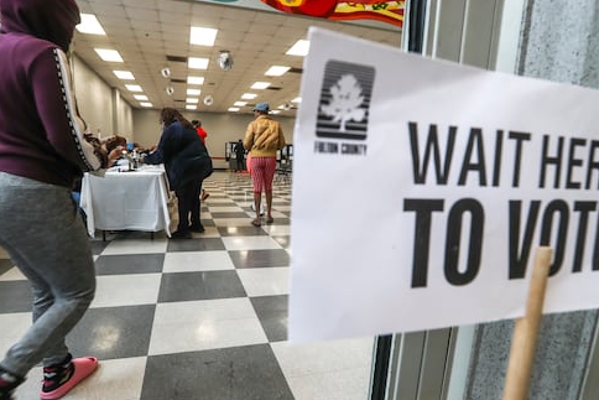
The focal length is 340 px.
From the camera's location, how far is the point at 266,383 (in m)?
1.11

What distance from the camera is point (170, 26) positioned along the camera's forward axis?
559 centimetres

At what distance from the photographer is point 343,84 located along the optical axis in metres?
0.33

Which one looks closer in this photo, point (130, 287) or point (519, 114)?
point (519, 114)

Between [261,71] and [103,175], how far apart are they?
805 cm

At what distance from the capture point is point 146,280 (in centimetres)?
196

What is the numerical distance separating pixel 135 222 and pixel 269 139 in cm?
143

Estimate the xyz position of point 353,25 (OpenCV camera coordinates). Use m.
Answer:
(0.83, -2.75, 5.58)

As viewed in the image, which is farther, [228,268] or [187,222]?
[187,222]

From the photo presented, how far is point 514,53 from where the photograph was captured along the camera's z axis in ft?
2.09

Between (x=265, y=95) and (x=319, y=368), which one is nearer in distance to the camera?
(x=319, y=368)

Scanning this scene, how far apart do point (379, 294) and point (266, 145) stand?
9.87ft

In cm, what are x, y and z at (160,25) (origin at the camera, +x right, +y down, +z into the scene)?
(-229, -284, 554)

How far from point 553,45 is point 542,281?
1.36ft

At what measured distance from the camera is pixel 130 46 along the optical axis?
6524mm

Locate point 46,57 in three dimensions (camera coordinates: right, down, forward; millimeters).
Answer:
(-563, -315, 732)

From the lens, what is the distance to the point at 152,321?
1.48 meters

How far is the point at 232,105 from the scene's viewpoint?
45.6ft

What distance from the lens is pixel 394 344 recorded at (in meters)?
0.67

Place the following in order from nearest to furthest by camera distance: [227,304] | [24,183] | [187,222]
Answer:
[24,183]
[227,304]
[187,222]

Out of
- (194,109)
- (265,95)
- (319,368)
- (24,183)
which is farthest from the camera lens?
(194,109)

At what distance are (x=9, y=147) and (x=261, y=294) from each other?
4.49 feet

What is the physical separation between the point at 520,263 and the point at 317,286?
10.3 inches
